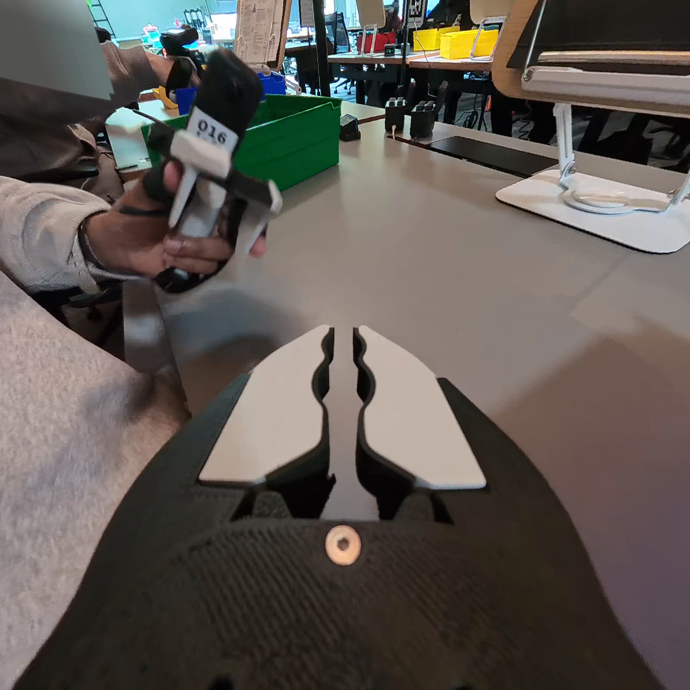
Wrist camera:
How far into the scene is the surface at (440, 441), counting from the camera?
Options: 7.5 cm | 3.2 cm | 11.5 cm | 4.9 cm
7.5 cm
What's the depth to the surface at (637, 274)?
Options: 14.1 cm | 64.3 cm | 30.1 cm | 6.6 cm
30.1 cm
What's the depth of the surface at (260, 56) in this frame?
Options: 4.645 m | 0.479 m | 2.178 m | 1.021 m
1.021 m
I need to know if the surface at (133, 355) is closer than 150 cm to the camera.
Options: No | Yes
Yes
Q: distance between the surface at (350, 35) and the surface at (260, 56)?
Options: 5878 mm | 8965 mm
5878 mm
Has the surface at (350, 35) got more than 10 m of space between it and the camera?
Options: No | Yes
No
